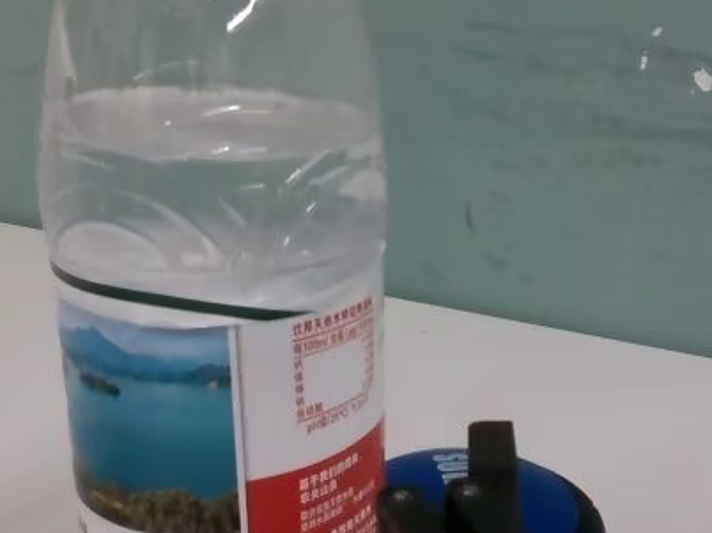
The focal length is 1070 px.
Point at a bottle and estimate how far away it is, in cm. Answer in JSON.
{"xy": [215, 158], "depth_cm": 17.7}
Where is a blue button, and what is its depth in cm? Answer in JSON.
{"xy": [548, 505], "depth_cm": 29.3}
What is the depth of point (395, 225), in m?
0.539
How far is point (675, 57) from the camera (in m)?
0.455
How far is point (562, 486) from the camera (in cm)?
30.8
